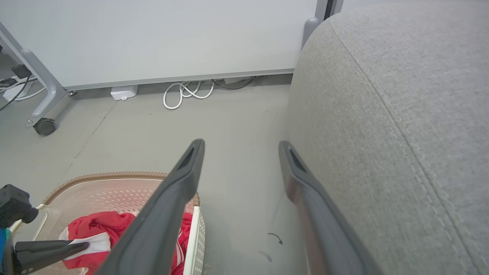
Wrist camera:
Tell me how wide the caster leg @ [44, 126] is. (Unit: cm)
about 7.0 centimeters

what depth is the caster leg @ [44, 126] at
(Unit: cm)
about 63.5 centimeters

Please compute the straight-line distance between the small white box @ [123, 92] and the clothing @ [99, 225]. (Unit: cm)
about 60.1 centimeters

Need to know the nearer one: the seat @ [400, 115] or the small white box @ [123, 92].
the seat

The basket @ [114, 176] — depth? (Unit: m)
about 0.336 meters

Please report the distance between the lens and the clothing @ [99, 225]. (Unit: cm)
about 29.9 centimeters

